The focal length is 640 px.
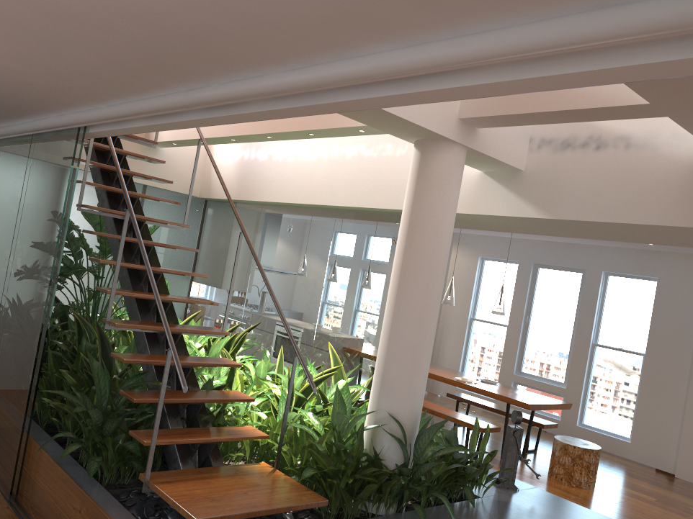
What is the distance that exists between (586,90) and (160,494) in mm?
2850

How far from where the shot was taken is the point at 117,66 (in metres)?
2.53

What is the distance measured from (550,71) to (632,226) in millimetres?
2499

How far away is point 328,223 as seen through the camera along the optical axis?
5883 millimetres

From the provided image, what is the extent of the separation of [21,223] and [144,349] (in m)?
1.40

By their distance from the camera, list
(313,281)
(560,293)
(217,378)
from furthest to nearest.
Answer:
1. (560,293)
2. (313,281)
3. (217,378)

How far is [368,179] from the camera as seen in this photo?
211 inches

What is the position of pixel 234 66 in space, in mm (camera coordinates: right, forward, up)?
(-393, 2246, 678)

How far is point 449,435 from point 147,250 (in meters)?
2.41

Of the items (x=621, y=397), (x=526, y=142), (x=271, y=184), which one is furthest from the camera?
(x=621, y=397)

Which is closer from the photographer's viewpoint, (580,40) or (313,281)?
(580,40)

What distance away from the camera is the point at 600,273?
869 cm

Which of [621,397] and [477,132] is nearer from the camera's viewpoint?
[477,132]

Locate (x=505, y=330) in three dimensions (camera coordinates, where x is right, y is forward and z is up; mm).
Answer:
(2425, 9739, -1078)

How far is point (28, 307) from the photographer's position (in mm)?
4067

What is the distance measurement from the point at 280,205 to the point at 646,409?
208 inches

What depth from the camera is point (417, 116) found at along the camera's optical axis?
3.51 m

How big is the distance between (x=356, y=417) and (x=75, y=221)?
4.30 metres

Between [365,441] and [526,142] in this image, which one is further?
[526,142]

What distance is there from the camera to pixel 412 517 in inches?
146

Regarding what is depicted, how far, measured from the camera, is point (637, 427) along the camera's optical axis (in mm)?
8042

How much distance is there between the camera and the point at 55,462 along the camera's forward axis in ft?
11.7

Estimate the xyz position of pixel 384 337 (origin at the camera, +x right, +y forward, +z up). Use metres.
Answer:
(0.23, 3.84, -0.47)
